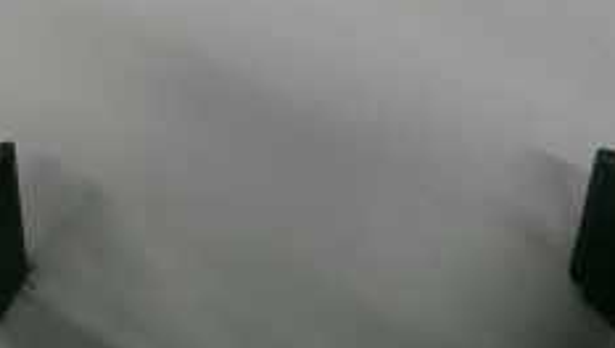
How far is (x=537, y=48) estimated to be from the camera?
13.1cm

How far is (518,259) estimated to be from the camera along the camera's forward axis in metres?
0.12

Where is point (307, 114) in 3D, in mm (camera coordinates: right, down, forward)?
(0, -13, 121)

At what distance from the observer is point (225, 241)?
4.37 inches

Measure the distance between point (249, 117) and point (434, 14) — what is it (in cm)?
4.9

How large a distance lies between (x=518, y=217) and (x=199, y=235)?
62mm

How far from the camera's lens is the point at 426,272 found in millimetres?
113

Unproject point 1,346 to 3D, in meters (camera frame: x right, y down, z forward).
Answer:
(-0.055, 0.031, 0.100)

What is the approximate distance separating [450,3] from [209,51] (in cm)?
5.6

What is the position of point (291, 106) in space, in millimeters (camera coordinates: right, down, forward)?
(-4, -14, 121)

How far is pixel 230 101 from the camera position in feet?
0.39

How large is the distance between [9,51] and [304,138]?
0.07 m

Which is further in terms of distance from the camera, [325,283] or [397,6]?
[397,6]

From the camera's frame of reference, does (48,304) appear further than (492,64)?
No

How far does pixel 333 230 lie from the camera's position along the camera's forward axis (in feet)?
0.37

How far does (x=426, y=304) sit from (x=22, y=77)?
0.09m

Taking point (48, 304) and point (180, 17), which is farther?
point (180, 17)

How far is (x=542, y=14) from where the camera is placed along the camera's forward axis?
0.439 feet

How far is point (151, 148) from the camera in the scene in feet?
0.38

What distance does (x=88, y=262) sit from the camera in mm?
107
